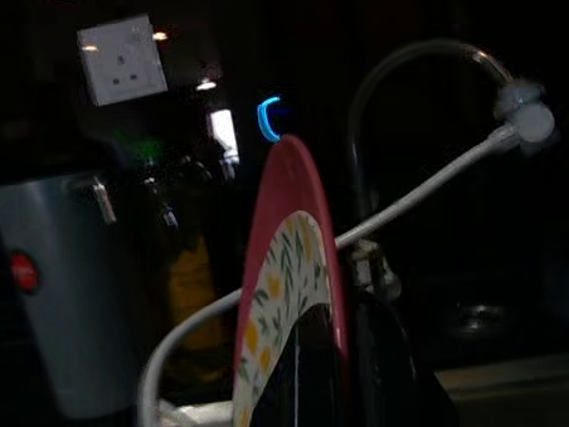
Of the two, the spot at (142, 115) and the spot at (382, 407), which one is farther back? The spot at (142, 115)
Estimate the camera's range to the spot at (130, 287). 53.1 cm
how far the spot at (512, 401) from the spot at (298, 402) 50.2 cm
